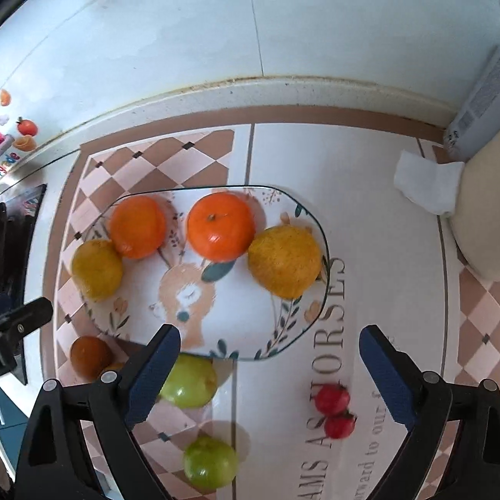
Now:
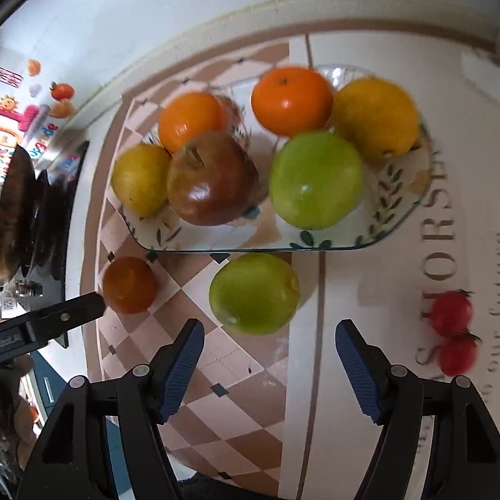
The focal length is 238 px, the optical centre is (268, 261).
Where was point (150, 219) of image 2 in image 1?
[103, 301]
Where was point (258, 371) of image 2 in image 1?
[192, 426]
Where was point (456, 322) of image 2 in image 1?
[334, 407]
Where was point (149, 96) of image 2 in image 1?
[104, 160]
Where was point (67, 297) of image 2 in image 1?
[25, 340]
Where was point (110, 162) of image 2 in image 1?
[65, 223]
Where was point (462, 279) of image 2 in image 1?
[344, 374]
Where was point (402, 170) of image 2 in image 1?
[302, 296]
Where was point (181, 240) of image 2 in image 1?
[130, 331]
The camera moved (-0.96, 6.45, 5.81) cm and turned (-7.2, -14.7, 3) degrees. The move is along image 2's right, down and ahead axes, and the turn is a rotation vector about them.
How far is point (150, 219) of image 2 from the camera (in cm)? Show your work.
Match in image 1: (103, 301)
Lens distortion: too large to triangulate
Depth by eye: about 20.7 cm
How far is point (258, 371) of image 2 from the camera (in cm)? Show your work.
Match in image 1: (192, 426)
Lens distortion: too large to triangulate
Depth by eye: about 17.6 cm
